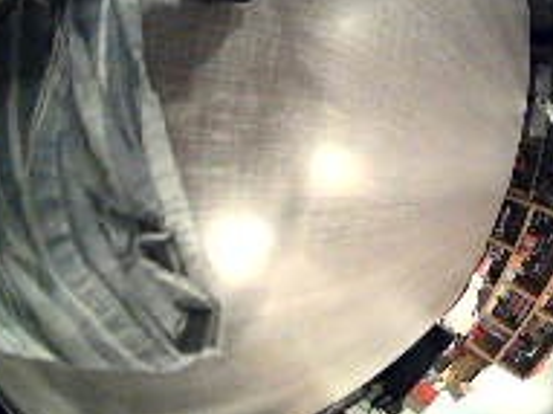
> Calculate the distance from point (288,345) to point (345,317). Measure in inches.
Just about 2.0in.
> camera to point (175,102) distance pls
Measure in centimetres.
Close to 6.7cm.
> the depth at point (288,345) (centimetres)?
Its depth is about 14.4cm.
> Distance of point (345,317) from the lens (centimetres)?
Somewhere near 15.9cm.
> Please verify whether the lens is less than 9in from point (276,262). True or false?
true
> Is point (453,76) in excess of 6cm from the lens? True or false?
true
